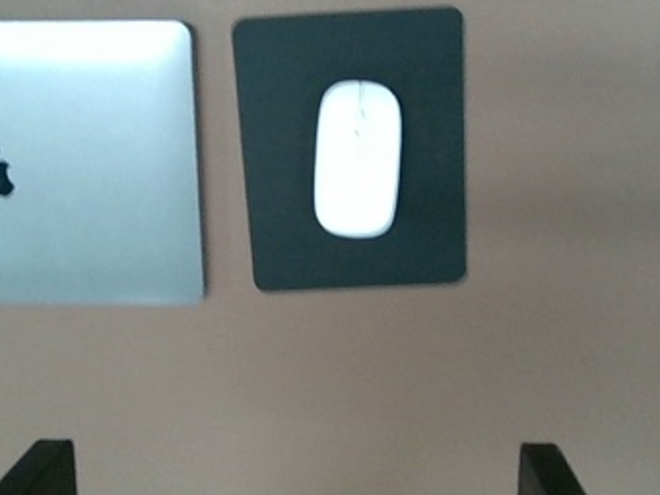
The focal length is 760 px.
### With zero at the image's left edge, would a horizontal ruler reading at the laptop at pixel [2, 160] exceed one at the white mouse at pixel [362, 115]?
no

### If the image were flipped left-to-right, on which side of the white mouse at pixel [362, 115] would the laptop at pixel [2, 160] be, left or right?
right

